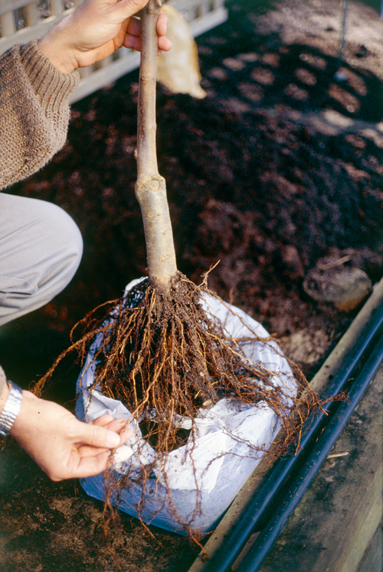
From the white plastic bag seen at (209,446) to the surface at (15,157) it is 50.3 cm.
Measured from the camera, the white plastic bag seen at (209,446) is 71.7 cm away.
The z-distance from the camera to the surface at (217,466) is 71.2 cm.
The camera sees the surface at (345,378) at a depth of 89.5 cm.
